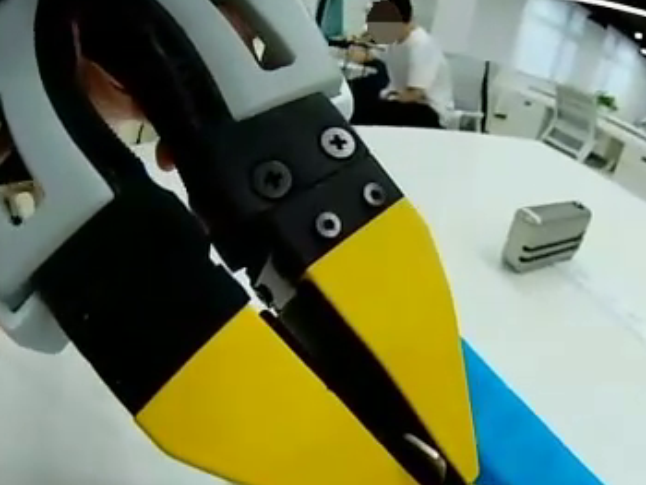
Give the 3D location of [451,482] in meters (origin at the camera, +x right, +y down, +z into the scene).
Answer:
(0.021, 0.042, 0.057)

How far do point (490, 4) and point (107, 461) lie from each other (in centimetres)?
394.6

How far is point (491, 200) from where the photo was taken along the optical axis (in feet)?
1.738

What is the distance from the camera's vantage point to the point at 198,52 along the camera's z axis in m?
0.057

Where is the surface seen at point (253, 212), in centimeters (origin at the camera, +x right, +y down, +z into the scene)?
(-1.0, -0.4, 5.7)

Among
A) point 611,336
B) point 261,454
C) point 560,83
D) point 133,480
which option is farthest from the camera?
point 560,83

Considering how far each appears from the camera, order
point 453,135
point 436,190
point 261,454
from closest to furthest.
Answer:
point 261,454
point 436,190
point 453,135

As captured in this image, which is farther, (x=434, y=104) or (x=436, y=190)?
(x=434, y=104)

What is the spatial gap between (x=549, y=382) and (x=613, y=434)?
0.218 ft

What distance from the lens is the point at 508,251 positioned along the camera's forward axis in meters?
0.370

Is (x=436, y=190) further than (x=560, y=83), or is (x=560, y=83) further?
(x=560, y=83)

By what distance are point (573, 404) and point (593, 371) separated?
4.9cm

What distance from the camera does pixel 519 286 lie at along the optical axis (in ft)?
1.144

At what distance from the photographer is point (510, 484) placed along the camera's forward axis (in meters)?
0.165

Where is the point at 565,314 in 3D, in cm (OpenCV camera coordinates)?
(22.7, 6.5, 31.3)

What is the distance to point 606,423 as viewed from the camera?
205 millimetres

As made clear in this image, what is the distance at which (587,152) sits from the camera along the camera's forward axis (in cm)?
210.3

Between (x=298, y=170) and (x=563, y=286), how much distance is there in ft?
1.295

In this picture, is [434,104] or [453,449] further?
[434,104]

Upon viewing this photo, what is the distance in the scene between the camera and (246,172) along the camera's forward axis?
2.27 inches

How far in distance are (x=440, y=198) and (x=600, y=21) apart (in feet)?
18.569

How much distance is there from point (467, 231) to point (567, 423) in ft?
0.875

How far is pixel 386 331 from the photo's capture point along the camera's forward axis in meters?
0.055
